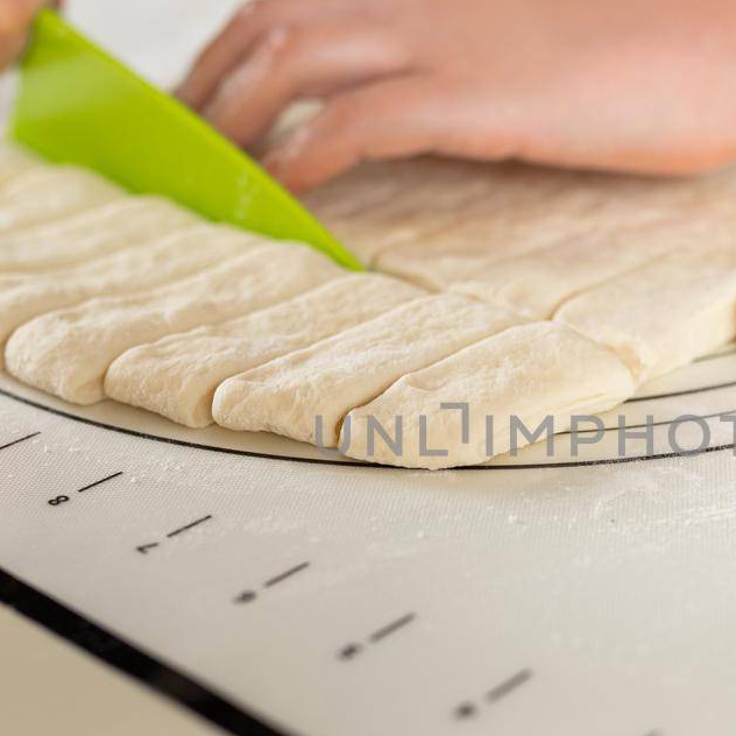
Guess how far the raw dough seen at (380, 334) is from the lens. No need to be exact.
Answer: 47 centimeters
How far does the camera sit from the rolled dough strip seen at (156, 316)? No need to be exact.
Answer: 48 centimeters
